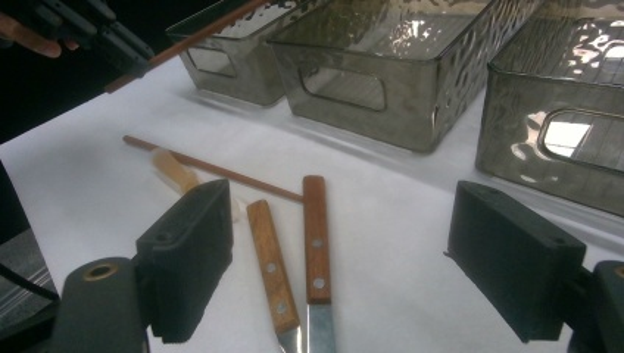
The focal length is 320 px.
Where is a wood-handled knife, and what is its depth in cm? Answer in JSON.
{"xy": [287, 325], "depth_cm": 16.2}
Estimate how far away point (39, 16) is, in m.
0.229
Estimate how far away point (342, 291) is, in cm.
18.1
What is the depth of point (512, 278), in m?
0.073
